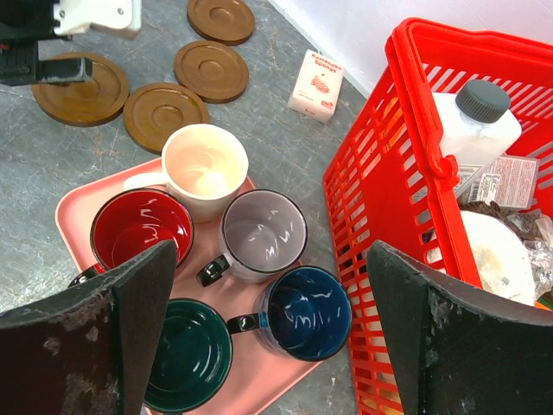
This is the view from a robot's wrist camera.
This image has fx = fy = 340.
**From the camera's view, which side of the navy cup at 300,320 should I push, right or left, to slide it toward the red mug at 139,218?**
Right.

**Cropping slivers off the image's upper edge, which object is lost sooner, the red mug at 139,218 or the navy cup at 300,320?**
The red mug.

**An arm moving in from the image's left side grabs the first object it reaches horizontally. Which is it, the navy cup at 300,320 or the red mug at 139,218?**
The red mug.

